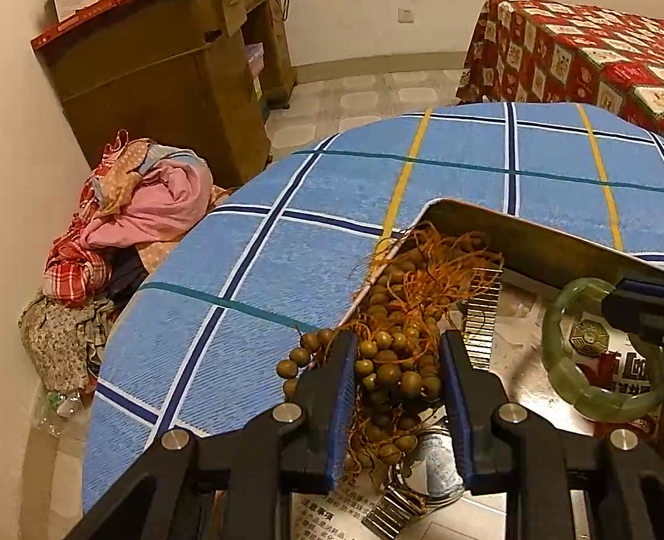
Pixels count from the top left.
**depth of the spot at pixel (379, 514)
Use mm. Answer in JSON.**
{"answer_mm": 130}

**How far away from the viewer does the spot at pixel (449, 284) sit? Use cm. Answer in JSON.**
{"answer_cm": 15.6}

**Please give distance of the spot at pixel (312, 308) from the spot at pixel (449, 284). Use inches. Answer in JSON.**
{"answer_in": 3.1}

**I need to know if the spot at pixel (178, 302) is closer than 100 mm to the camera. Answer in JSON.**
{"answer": false}

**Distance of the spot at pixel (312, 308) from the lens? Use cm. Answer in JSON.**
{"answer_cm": 20.3}

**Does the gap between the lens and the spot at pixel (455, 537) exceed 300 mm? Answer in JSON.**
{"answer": false}

